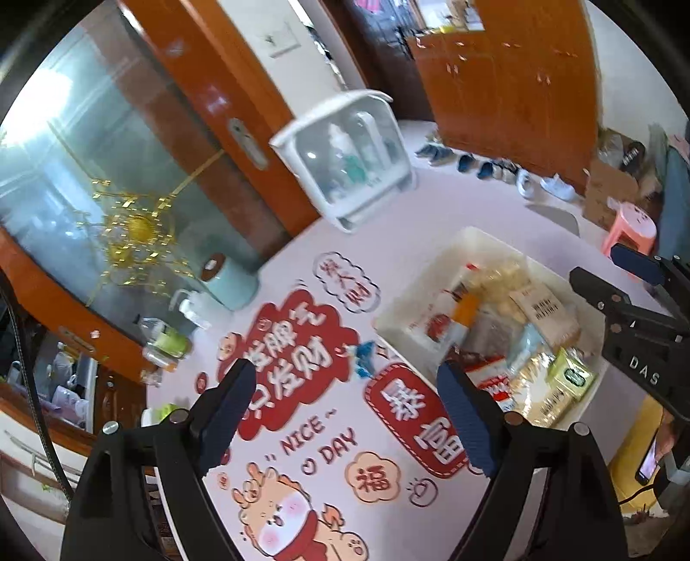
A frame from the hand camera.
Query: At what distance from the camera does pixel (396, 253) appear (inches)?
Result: Roughly 22.0 in
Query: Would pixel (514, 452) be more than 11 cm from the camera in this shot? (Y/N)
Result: N
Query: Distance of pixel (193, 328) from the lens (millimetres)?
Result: Roughly 731 mm
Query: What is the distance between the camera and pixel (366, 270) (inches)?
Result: Roughly 22.3 in
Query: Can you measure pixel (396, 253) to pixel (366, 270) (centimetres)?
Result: Roughly 7.5 cm
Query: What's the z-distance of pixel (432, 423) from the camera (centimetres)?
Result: Roughly 34.2 cm
